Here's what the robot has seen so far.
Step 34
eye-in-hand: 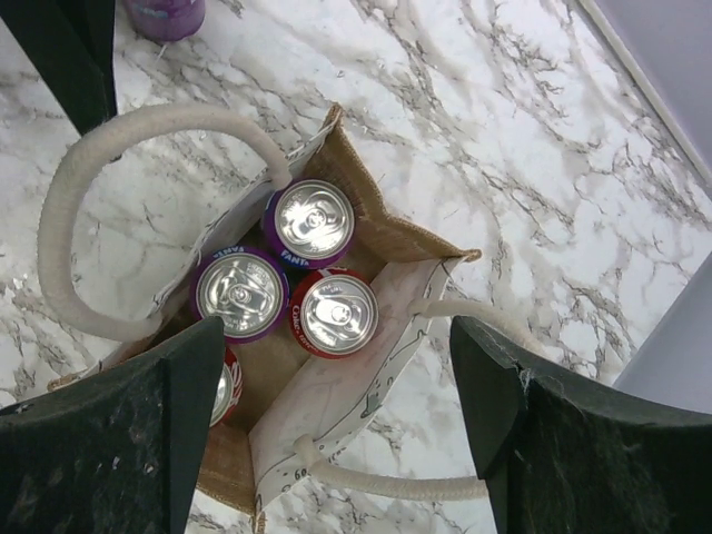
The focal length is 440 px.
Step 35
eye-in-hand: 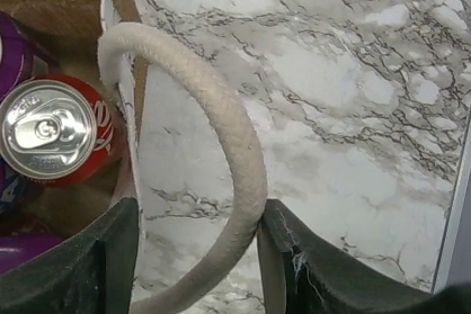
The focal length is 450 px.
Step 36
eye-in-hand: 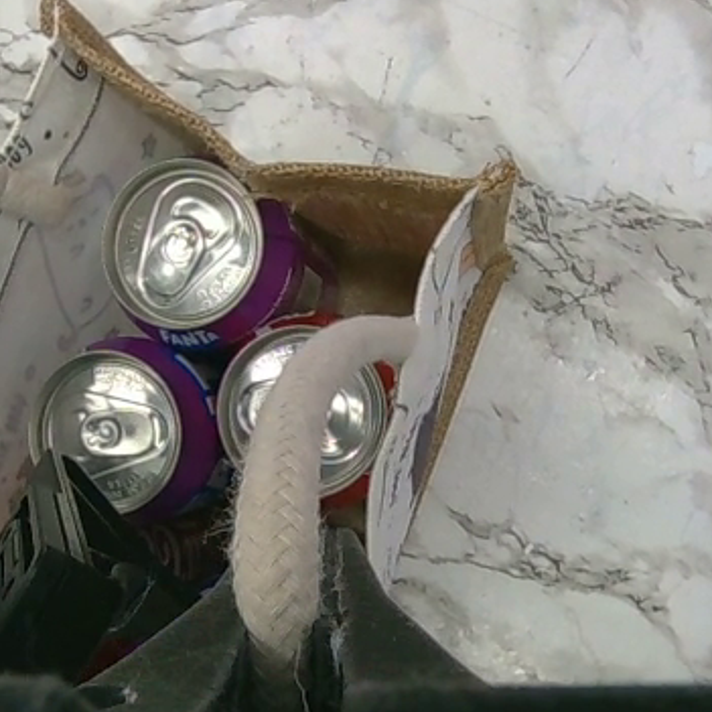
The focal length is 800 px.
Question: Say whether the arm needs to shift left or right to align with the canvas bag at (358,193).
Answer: Right, no doubt.

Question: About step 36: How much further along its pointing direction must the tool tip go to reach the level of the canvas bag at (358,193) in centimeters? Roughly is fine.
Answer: Roughly 12 centimeters.

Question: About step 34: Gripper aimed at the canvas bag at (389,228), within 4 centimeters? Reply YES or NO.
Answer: NO

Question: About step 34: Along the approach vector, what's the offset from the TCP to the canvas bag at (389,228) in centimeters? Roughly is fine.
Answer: Roughly 12 centimeters ahead of the tips.

